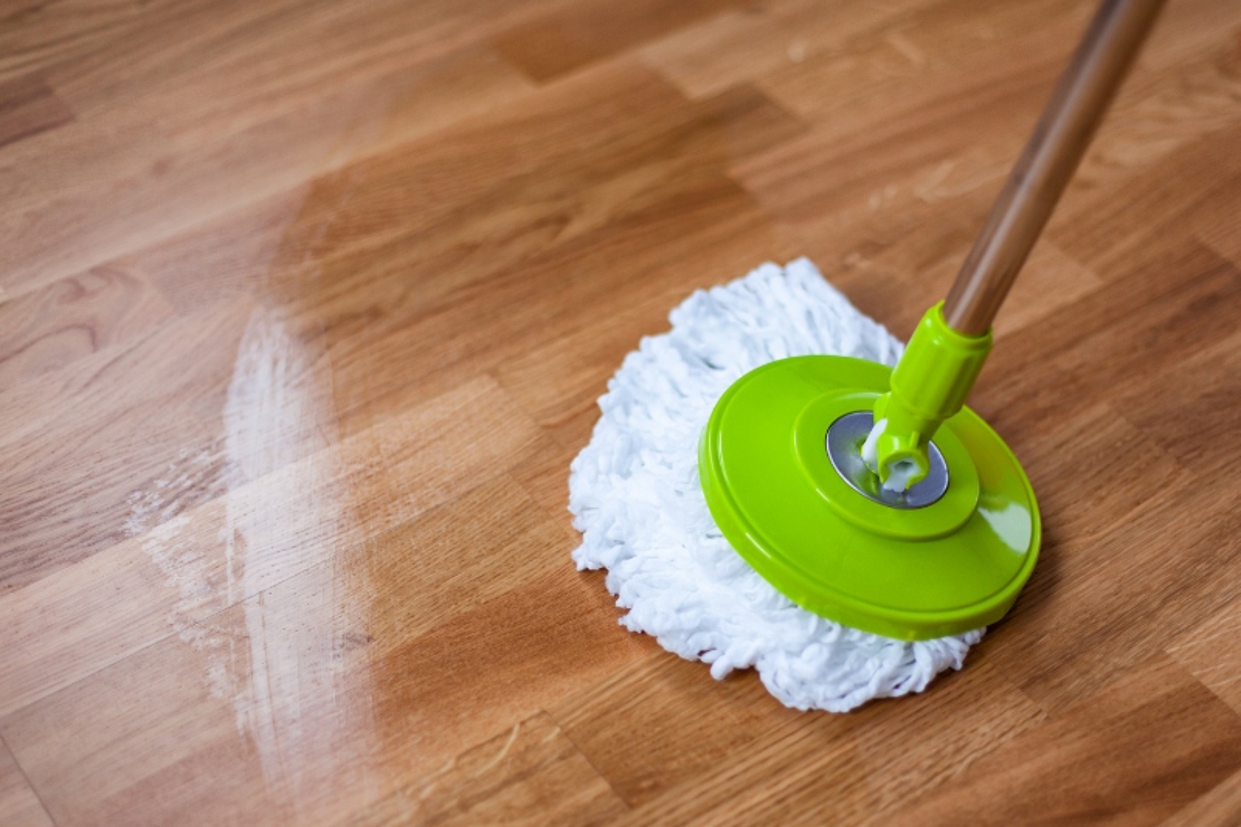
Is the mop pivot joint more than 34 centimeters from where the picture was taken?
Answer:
yes
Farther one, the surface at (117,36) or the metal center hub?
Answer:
the surface at (117,36)
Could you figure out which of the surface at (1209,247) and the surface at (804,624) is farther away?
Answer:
the surface at (1209,247)
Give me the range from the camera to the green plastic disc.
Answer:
85.5 centimeters
